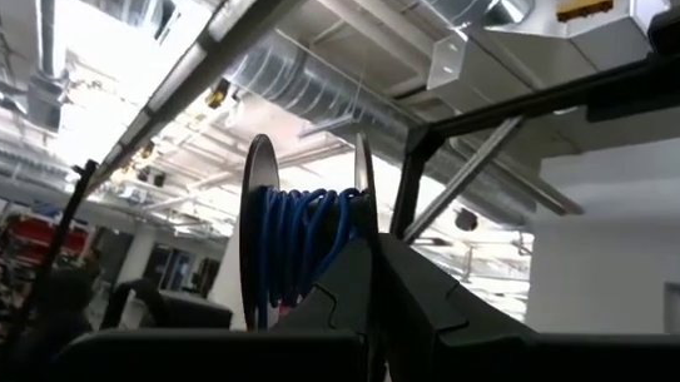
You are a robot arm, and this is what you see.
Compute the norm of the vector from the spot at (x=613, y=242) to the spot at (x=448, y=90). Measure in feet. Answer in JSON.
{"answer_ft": 6.9}
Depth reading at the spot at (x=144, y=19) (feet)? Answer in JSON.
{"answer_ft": 7.5}
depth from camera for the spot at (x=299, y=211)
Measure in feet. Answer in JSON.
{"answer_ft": 0.4}
